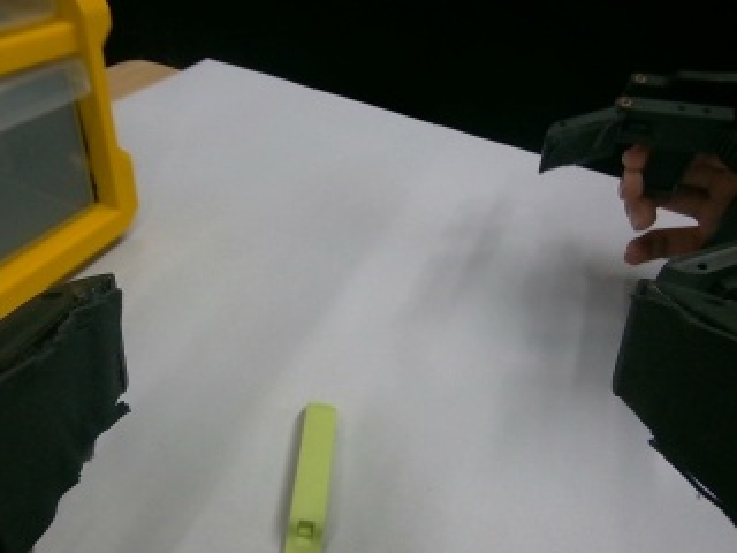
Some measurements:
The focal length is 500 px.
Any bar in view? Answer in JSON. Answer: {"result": true}
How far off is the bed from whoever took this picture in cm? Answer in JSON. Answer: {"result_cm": null}
